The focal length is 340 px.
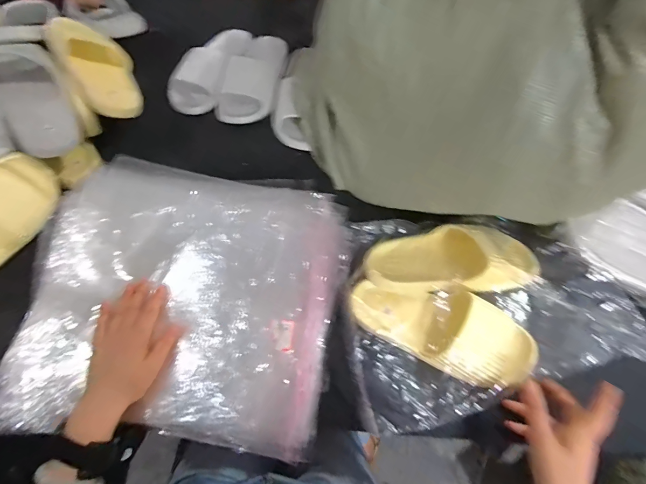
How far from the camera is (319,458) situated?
557mm

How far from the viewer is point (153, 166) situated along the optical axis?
551 millimetres

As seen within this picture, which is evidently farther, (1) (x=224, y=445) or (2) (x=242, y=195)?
(2) (x=242, y=195)

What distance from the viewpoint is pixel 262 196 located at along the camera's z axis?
1.706 feet

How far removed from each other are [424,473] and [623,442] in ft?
1.815

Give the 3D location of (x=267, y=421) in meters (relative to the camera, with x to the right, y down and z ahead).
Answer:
(-0.063, 0.201, 0.386)

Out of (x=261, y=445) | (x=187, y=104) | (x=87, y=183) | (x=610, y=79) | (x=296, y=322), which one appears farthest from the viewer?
(x=187, y=104)

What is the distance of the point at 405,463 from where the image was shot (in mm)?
1076

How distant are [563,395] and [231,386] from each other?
39.6cm

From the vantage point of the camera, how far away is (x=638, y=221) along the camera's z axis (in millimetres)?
493

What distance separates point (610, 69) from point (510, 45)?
0.085 m

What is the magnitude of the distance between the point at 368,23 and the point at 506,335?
0.418 metres

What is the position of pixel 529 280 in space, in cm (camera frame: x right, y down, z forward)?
(28.1, 5.3, 47.5)

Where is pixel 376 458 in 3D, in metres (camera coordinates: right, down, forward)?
(0.167, 0.688, 1.103)

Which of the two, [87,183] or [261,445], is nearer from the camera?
[261,445]

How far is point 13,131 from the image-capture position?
0.498 metres

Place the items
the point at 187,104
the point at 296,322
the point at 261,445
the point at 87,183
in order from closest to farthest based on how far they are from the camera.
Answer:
the point at 261,445 → the point at 296,322 → the point at 87,183 → the point at 187,104

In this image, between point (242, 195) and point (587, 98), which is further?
point (242, 195)

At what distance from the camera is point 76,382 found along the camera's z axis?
43.4cm

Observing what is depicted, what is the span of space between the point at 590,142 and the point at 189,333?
504mm

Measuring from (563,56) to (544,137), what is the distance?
79 millimetres

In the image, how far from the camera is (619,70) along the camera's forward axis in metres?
0.294

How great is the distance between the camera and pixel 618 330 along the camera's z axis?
0.429 metres
